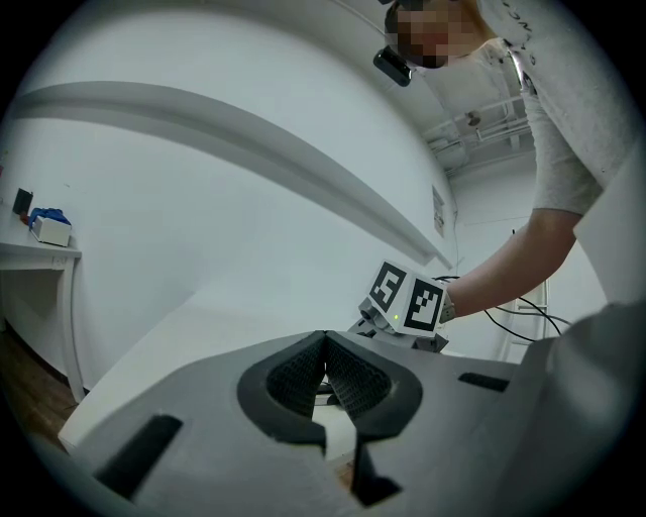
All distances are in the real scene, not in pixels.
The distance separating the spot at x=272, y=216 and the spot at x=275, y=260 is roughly 183 millimetres.
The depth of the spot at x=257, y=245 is 575 millimetres.
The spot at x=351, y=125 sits 690 millimetres from the camera.
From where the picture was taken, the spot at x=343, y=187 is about 753 millimetres away.
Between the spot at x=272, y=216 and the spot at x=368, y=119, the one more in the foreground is the spot at x=272, y=216.
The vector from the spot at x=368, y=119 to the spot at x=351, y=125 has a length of 236 millimetres.
